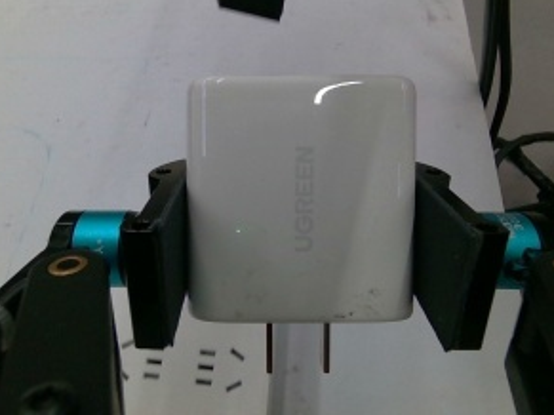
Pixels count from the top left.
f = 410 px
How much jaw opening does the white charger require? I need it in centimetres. 4.1 cm.
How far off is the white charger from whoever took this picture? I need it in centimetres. 7.4 cm.
